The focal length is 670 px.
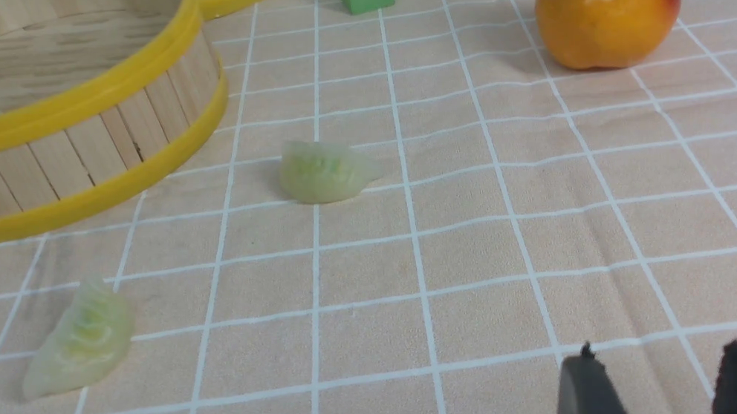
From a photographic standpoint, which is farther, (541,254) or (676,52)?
(676,52)

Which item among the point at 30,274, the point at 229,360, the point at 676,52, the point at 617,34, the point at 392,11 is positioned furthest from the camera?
the point at 392,11

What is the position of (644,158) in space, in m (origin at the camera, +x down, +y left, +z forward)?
(-0.025, -0.140, 0.339)

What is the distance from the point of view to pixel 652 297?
0.894ft

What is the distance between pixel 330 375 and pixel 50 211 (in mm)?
190

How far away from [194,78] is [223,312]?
0.158 m

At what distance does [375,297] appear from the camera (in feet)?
0.973

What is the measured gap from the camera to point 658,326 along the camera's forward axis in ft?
0.859

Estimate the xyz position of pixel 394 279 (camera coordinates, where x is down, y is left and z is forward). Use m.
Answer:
(0.033, -0.012, 0.304)

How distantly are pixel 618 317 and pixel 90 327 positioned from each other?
21.7cm

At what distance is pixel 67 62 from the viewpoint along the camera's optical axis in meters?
0.457

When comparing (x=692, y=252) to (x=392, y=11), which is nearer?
(x=692, y=252)

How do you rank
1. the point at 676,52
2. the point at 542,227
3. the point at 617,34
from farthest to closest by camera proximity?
the point at 676,52 → the point at 617,34 → the point at 542,227

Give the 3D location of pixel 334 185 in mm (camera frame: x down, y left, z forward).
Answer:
(-11, 17, 343)

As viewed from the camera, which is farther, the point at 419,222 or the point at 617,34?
the point at 617,34

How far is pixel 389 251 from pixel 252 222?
0.077m

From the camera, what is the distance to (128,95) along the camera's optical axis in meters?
0.358

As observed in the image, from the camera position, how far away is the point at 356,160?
35.0 centimetres

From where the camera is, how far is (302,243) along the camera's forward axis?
331 millimetres

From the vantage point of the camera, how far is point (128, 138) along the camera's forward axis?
36.7 cm

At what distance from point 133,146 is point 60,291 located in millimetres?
86

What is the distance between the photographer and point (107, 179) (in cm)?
37.0

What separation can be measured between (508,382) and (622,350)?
0.046 meters
